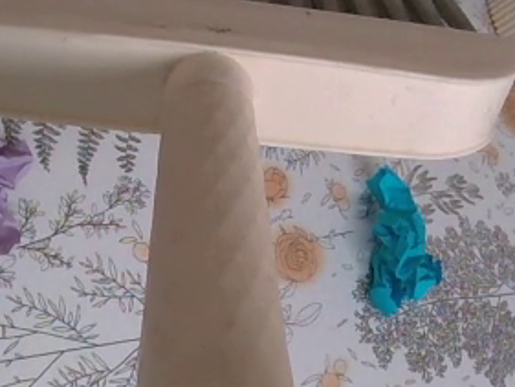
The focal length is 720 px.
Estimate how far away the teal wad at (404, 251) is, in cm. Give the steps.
Physical span ≈ 6.7 cm
Opposite edges: (403, 180), (406, 303)
Apparent span = √((406 - 403)² + (303 - 180)²) = 123 px
Depth = focal length × physical span / apparent span = 720 × 6.7 / 123 = 39.2 cm
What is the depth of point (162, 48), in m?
0.153
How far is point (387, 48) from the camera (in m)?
0.160
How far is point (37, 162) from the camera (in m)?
0.312
